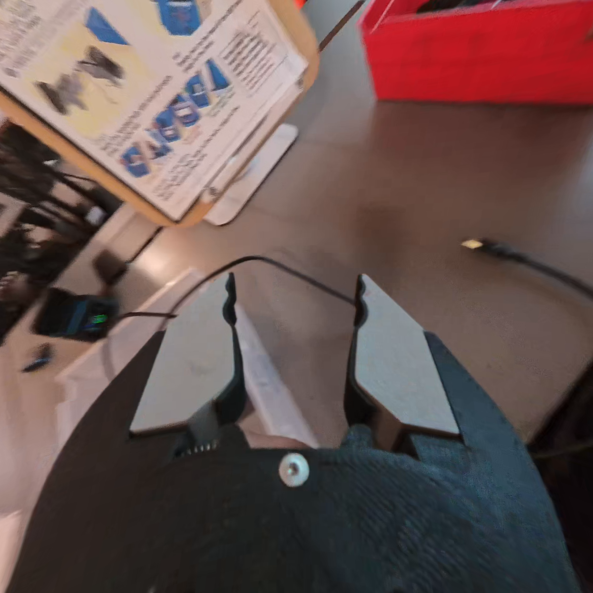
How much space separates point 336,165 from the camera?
38.4 cm

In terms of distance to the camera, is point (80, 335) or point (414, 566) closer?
point (414, 566)

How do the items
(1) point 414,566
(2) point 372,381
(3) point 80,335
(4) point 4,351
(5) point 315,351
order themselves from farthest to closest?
(4) point 4,351 > (3) point 80,335 > (5) point 315,351 > (2) point 372,381 > (1) point 414,566

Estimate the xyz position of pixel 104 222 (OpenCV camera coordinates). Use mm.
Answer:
(-1614, -619, 2089)

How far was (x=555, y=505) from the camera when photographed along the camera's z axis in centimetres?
19.8

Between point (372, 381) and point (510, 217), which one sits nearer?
point (372, 381)

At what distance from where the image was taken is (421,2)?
39.4 centimetres

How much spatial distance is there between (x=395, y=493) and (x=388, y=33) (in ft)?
1.49

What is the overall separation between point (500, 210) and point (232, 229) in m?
0.36

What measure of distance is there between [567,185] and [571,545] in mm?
325

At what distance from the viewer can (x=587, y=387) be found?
0.21 meters

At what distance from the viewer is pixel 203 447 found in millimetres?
68

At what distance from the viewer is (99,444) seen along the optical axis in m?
0.06

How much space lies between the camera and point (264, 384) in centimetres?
23.5

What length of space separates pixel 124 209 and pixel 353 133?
1.677 feet

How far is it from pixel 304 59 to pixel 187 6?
0.15 metres

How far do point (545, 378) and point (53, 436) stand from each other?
65.9 centimetres

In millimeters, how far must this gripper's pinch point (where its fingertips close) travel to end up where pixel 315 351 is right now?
168

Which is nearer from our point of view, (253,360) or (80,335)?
(253,360)

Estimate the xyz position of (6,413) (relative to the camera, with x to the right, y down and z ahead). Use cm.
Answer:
(-54.5, 21.9, 46.8)

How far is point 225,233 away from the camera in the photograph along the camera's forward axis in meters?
0.42

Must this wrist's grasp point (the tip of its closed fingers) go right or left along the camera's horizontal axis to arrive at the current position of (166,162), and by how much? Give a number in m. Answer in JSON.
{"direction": "left", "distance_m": 0.159}

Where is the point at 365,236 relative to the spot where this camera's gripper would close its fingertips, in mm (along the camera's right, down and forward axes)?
(91, -63, 173)

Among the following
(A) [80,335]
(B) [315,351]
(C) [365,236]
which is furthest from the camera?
(A) [80,335]

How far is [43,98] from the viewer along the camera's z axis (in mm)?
247

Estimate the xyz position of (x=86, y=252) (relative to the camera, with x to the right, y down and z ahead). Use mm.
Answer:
(-471, -98, 559)

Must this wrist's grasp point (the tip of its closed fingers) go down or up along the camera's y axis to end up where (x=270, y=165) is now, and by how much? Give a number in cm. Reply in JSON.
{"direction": "up", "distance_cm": 21.3}
